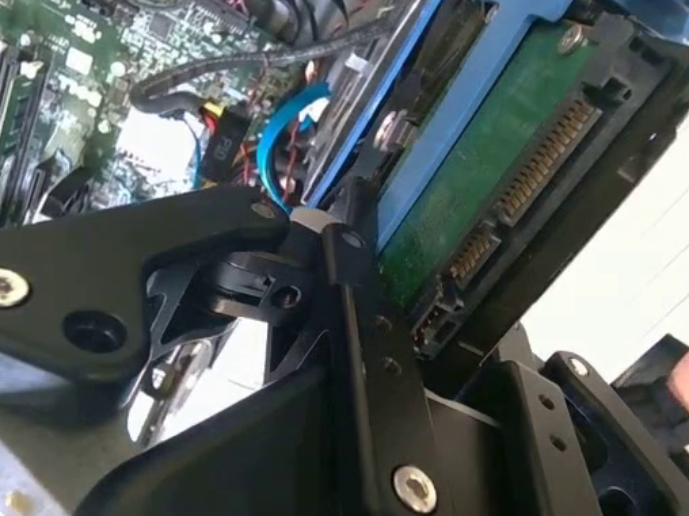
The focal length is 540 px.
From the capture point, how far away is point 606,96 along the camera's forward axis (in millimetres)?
86

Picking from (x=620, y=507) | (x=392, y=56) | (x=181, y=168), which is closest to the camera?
(x=620, y=507)

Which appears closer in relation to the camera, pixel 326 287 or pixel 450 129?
pixel 326 287

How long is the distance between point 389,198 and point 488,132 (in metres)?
0.035

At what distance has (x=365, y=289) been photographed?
0.099 metres

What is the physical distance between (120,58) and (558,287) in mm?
359

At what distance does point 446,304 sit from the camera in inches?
4.27

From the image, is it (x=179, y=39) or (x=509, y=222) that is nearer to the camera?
(x=509, y=222)

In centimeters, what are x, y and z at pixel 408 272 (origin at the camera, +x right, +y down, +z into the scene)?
(1.5, 0.3, 12.0)

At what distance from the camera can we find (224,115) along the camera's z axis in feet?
0.518

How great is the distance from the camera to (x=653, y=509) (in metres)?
0.089

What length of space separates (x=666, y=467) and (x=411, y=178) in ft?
0.267

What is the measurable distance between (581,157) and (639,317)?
1.391 ft

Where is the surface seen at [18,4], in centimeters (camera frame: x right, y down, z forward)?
(-19.1, -14.9, 32.2)

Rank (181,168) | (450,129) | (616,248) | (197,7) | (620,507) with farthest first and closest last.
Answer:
(616,248), (181,168), (197,7), (450,129), (620,507)

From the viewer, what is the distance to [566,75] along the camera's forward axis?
94 mm

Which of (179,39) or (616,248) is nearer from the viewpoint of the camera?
(179,39)

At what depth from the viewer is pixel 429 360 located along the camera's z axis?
11.4 centimetres

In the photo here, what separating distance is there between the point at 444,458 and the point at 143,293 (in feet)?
0.168

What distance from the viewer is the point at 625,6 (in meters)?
0.093

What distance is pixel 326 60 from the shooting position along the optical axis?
0.917 feet

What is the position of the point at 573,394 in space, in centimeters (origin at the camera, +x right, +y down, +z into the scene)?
(4.8, 2.9, 11.0)

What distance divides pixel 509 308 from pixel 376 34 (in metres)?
0.154
